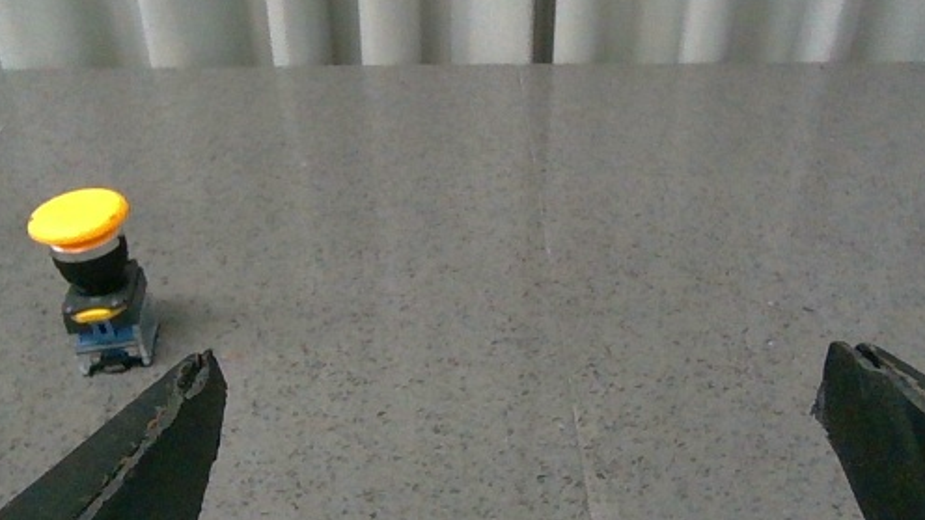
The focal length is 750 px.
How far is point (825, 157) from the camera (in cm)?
50.6
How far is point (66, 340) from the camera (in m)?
0.351
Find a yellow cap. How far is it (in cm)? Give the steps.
Position in the image: (81, 218)
Endpoints: (30, 219), (125, 219)
Apparent size = 125 - 30 = 95 px
Actual size ~ 3.6 cm
Depth = focal length * actual size / apparent size = 750 * 3.6 / 95 = 28.4 cm
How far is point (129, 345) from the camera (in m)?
0.325
